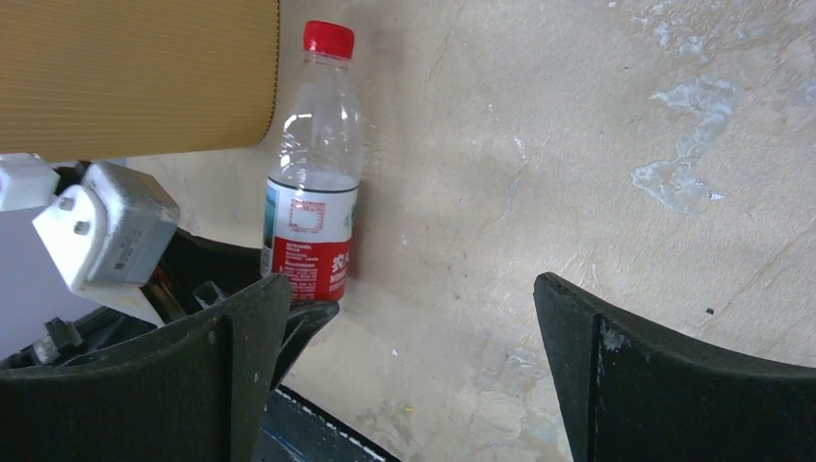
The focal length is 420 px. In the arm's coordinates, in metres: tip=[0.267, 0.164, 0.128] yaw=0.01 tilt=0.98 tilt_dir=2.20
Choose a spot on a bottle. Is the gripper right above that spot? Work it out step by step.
Bottle: pixel (313, 180)
Where the gripper would land: (547, 240)
Gap right in the picture ≈ -0.133 m
Gap up in the picture ≈ 0.033 m
Picture right, in the arm's axes = (cos(yaw), sin(yaw)) = (cos(0.01), sin(0.01)) = (1.000, 0.010)
Picture up, in the arm's axes = (-sin(yaw), cos(yaw)) = (-0.010, 1.000)
Move = gap right · picture right + gap up · picture up = -0.133 · (1.000, 0.010) + 0.033 · (-0.010, 1.000) = (-0.133, 0.032) m
Target = tip + move = (0.267, 0.164) + (-0.133, 0.032) = (0.134, 0.196) m
Distance to move = √((-0.133)² + 0.032²) = 0.137 m
Lined up (within 0.02 m)? 0.137 ≥ 0.02, so no
